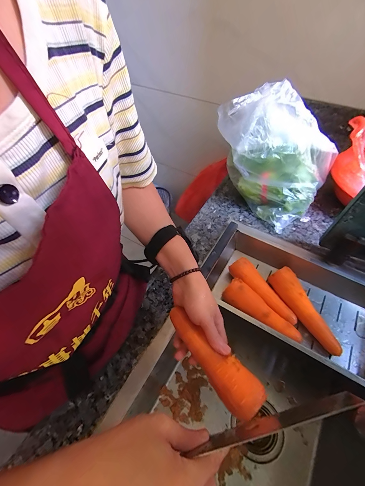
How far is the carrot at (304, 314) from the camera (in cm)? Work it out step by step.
Edge pixels: (275, 271), (341, 353)
Physical span ≈ 21.1 cm
Span in the image = √((341 − 275)² + (353 − 271)²) = 105 px
Focal length ≈ 220 px
Distance from the camera = focal length × physical span ÷ span in the image = 220 × 21.1 ÷ 105 = 44.2 cm
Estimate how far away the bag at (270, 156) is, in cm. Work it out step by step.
Edge pixels: (223, 104), (303, 216)
Physical span ≈ 29.9 cm
Span in the image = √((303 − 223)² + (216 − 104)²) = 138 px
Distance from the camera = focal length × physical span ÷ span in the image = 220 × 29.9 ÷ 138 = 47.7 cm
